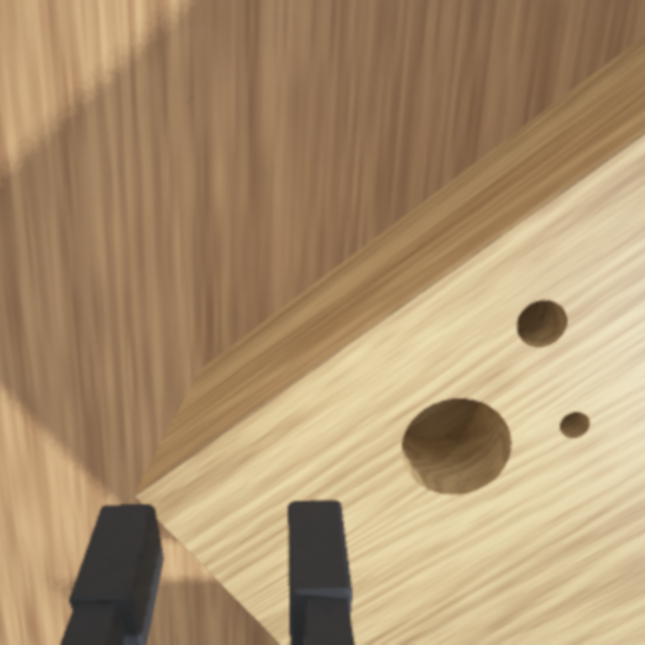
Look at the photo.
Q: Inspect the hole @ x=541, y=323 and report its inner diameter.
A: Around 1.0 centimeters
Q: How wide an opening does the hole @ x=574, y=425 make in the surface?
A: Around 0.6 centimeters
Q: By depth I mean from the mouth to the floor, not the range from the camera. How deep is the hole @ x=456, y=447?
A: Around 2.5 centimeters
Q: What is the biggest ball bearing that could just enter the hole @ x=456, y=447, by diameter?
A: Around 2.3 centimeters
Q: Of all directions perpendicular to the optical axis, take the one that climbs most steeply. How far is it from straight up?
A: Around 72 deg
